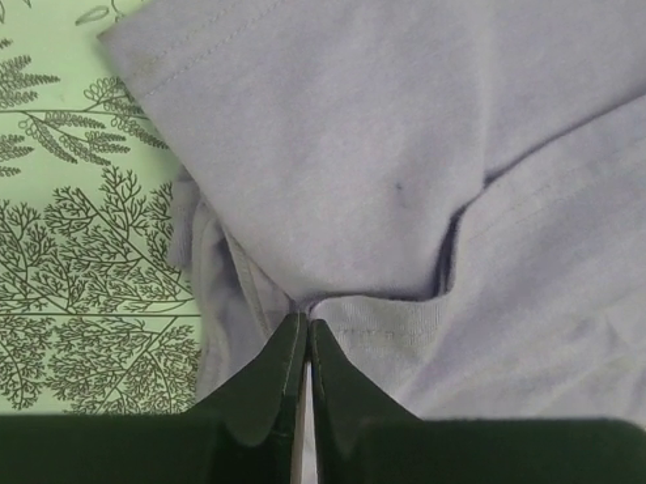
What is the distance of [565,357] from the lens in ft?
0.676

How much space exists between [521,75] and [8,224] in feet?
0.546

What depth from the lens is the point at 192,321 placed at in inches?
7.19

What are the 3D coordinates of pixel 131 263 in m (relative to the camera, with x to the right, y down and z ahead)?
(-0.064, 0.007, 0.168)

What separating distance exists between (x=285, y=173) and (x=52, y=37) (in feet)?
0.237

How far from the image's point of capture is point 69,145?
14.9cm

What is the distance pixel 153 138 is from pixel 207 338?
2.83 inches

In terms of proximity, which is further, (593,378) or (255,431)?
(593,378)

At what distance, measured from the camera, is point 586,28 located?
0.170m

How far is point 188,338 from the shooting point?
18.5cm

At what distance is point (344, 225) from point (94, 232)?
3.11 inches

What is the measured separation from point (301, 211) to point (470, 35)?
7.3 cm

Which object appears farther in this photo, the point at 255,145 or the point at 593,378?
the point at 593,378

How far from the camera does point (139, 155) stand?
0.155 meters

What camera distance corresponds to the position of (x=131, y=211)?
16.1 centimetres

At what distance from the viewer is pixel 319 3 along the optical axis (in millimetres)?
145

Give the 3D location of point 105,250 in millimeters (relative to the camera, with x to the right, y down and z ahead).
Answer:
(-70, 3, 164)

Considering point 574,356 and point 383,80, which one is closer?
point 383,80

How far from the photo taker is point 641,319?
0.230 metres

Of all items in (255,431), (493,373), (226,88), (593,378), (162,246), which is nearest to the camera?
(255,431)

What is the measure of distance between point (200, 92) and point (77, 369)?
108 mm

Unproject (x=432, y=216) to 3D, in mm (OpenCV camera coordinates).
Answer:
(34, -8, 163)

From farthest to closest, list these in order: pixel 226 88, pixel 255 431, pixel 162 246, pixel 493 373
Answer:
1. pixel 493 373
2. pixel 162 246
3. pixel 226 88
4. pixel 255 431
